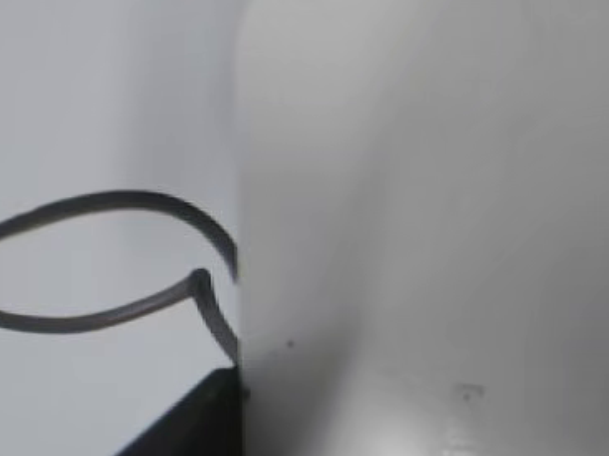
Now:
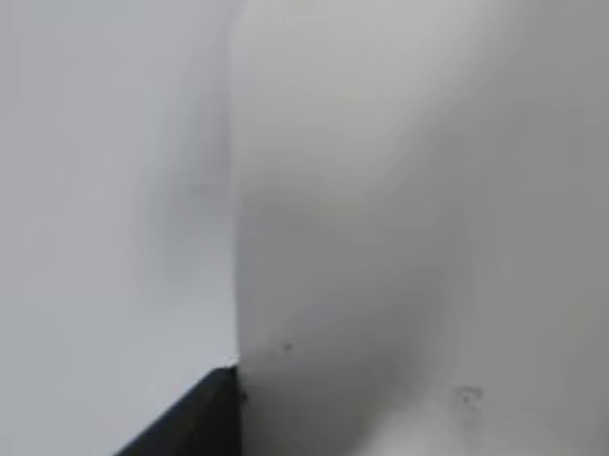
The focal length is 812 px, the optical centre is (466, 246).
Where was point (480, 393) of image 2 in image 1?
moved
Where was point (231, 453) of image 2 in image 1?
on the gripper
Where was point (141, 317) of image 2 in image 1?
out of view
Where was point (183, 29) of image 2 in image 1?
out of view
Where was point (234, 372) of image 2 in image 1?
on the gripper
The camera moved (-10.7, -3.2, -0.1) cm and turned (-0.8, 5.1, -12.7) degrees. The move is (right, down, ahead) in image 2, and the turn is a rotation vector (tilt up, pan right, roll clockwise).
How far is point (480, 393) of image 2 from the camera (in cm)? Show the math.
Same point in image 1: it moved, so can't triangulate
Depth ≈ 11.3 cm
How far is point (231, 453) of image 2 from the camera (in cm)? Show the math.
Same point in image 1: it moves with the camera, so can't triangulate
Depth ≈ 10.4 cm
